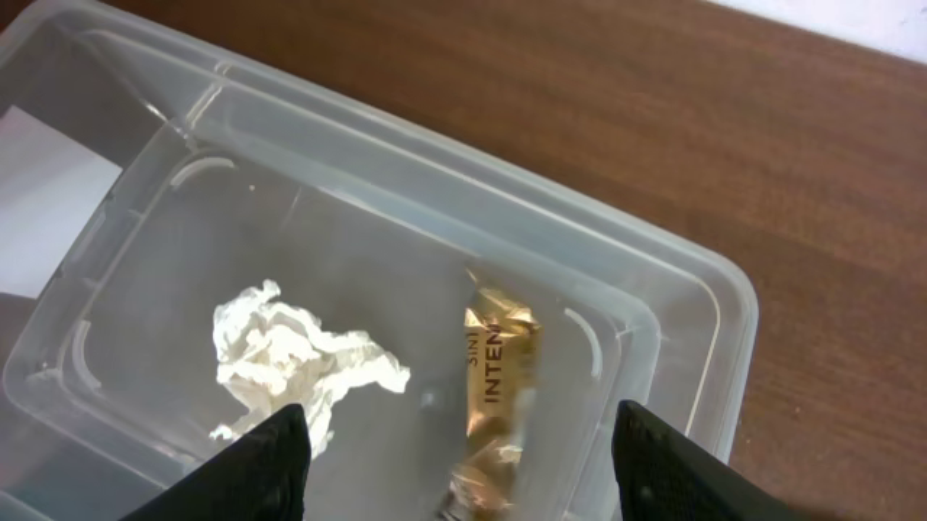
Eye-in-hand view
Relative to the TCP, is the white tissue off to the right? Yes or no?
No
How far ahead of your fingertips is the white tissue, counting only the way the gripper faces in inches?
4.2
